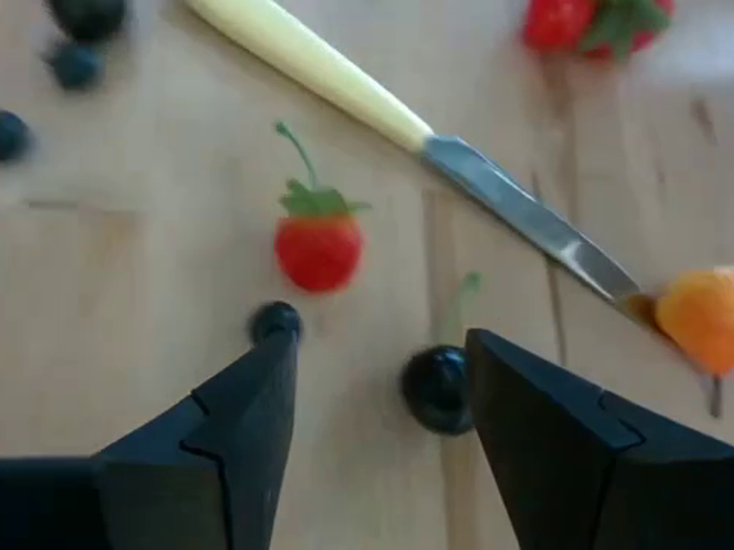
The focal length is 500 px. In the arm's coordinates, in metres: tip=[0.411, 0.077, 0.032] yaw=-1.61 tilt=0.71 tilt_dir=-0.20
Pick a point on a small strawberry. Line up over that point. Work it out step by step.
Small strawberry: pixel (318, 249)
Going straight down, the gripper lands at: (360, 378)
Error right in the picture ≈ -0.014 m
Error up in the picture ≈ 0.033 m
Picture right, in the arm's axes = (cos(yaw), sin(yaw)) = (cos(-1.61), sin(-1.61)) = (-0.039, -0.999)
Picture up, in the arm's axes = (-sin(yaw), cos(yaw)) = (0.999, -0.039)
Move = error right × picture right + error up × picture up = -0.014 × (-0.039, -0.999) + 0.033 × (0.999, -0.039) = (0.034, 0.013) m
New position = tip + move = (0.411, 0.077) + (0.034, 0.013) = (0.445, 0.090) m
Distance to move = √(0.034² + 0.013²) = 0.036 m
Lined up before the move (within 0.02 m)? 0.036 ≥ 0.02, so no
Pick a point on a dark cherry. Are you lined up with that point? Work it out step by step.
Dark cherry: pixel (436, 382)
Going straight down, the gripper lands at: (360, 378)
Error right in the picture ≈ 0.018 m
Error up in the picture ≈ -0.003 m
Picture right, in the arm's axes = (cos(yaw), sin(yaw)) = (cos(-1.61), sin(-1.61)) = (-0.039, -0.999)
Picture up, in the arm's axes = (-sin(yaw), cos(yaw)) = (0.999, -0.039)
Move = error right × picture right + error up × picture up = 0.018 × (-0.039, -0.999) + (-0.003) × (0.999, -0.039) = (-0.004, -0.018) m
New position = tip + move = (0.411, 0.077) + (-0.004, -0.018) = (0.407, 0.059) m
Distance to move = √((-0.004)² + (-0.018)²) = 0.018 m
Lined up (within 0.02 m)? 0.018 < 0.02, so yes
